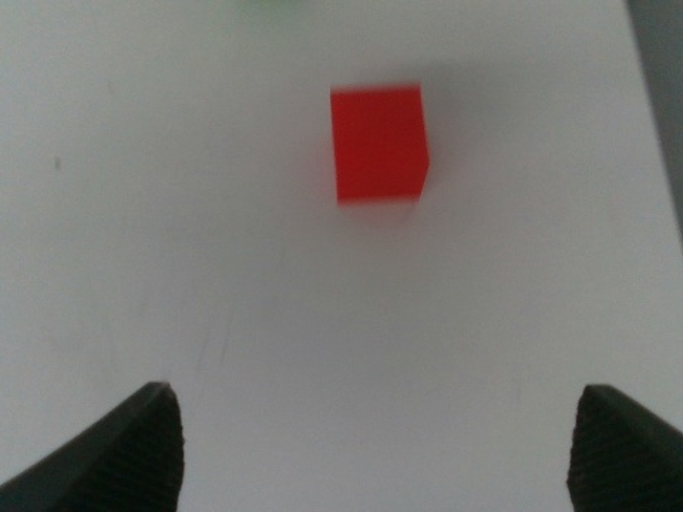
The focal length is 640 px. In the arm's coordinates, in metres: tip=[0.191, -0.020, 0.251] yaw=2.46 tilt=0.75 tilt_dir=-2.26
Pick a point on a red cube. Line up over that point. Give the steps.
Red cube: pixel (379, 142)
Spot straight below the gripper: (354, 496)
Error right in the picture: about 0.014 m
Error up in the picture: about 0.171 m
Picture right, in the arm's axes = (cos(yaw), sin(yaw)) = (cos(2.46), sin(2.46)) = (-0.777, 0.630)
Picture up, in the arm's axes = (-sin(yaw), cos(yaw)) = (-0.630, -0.777)
Move = error right * picture right + error up * picture up = 0.014 * (-0.777, 0.630) + 0.171 * (-0.630, -0.777) = (-0.119, -0.124) m
New position = tip + move = (0.191, -0.020) + (-0.119, -0.124) = (0.072, -0.144) m
Length of the move = sqrt((-0.119)^2 + (-0.124)^2) = 0.172 m
Lined up before moving (within 0.02 m)? 0.172 >= 0.02, so no
